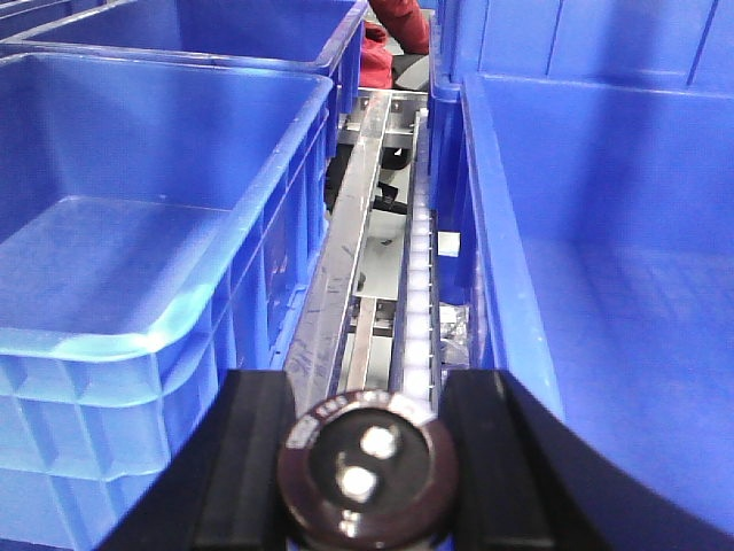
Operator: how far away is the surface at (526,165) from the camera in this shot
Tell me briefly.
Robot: Its depth is about 22.5 inches.
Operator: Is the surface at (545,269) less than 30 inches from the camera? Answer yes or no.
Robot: Yes
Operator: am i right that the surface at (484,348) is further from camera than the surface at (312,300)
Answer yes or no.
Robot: No
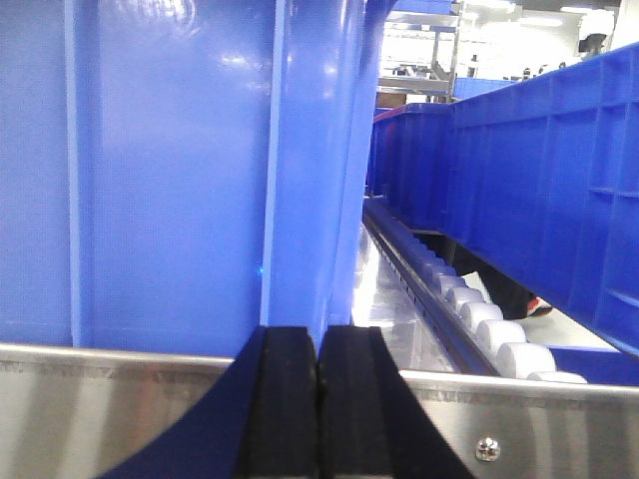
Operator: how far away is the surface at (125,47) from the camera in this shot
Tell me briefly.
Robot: Its depth is about 6.3 inches.
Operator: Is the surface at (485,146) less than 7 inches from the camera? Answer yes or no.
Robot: No
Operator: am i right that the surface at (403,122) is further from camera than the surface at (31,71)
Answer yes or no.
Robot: Yes
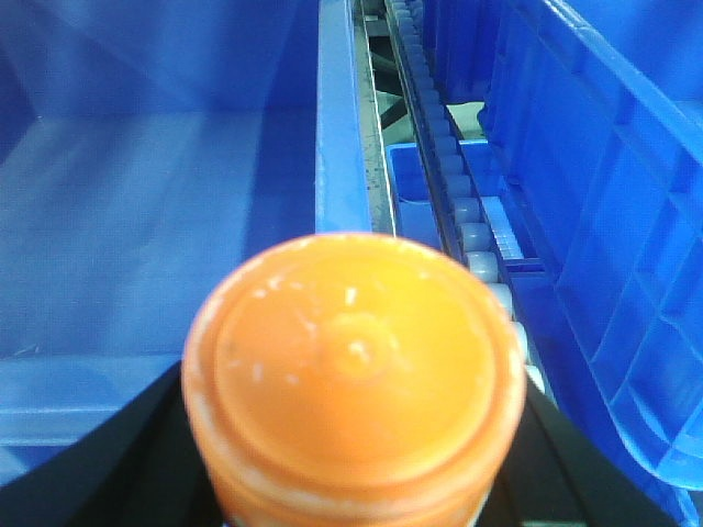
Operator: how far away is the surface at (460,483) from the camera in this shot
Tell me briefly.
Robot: Its depth is about 2.7 inches.
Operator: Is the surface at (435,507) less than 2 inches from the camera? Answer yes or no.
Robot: No
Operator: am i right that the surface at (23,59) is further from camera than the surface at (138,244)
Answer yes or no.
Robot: Yes
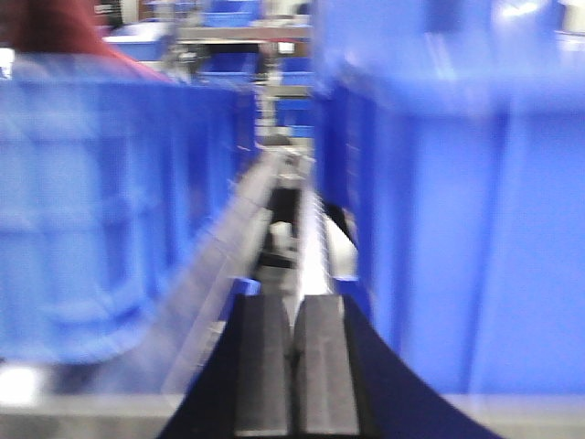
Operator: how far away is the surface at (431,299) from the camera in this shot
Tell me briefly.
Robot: Its depth is about 8.7 inches.
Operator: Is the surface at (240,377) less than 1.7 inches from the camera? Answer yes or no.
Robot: No
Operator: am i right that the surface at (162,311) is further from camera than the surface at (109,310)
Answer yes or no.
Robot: Yes
